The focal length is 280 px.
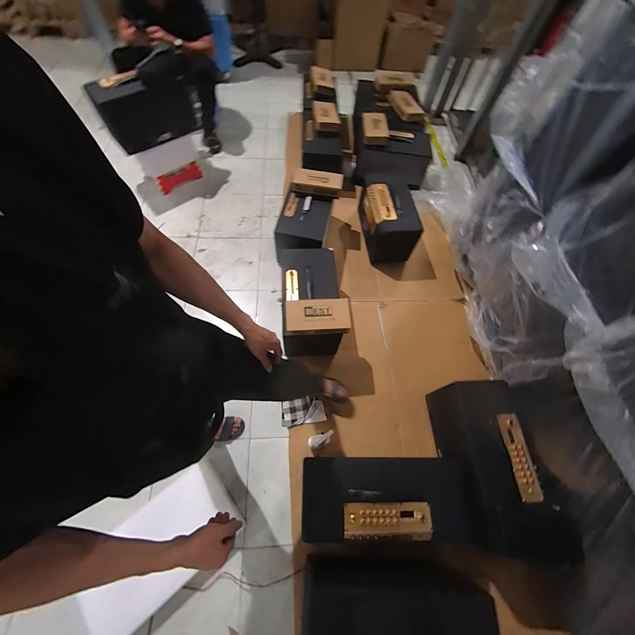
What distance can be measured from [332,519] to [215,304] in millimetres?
801

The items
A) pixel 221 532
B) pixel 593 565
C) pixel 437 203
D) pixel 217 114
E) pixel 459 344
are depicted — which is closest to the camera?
pixel 221 532

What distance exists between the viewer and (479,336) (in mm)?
1408

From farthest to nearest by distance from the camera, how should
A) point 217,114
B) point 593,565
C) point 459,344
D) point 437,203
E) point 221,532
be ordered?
point 217,114
point 437,203
point 459,344
point 593,565
point 221,532

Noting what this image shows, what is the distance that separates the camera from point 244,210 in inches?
70.47

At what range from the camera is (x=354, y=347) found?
1.498 metres

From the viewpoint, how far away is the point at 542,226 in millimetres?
1067

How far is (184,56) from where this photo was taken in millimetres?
1556

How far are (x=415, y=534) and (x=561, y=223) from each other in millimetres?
1174

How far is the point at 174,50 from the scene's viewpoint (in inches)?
58.92

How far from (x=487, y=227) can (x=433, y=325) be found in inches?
22.48

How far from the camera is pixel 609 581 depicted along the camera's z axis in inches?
33.61

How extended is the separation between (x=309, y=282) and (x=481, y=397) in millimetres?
885

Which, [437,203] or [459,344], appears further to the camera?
[437,203]

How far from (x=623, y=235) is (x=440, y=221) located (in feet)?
3.490

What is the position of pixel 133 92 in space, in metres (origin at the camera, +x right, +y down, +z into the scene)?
(-0.927, -1.132, 1.395)

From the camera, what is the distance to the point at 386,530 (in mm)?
871

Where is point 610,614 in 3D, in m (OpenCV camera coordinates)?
(0.884, 0.894, 0.836)

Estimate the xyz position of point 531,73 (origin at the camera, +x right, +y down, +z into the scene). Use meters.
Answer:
(0.804, -0.915, 1.041)

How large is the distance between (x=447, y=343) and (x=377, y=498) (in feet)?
3.110

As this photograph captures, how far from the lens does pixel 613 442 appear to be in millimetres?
764

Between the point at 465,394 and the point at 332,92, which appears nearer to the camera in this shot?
the point at 465,394

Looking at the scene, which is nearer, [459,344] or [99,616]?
[99,616]
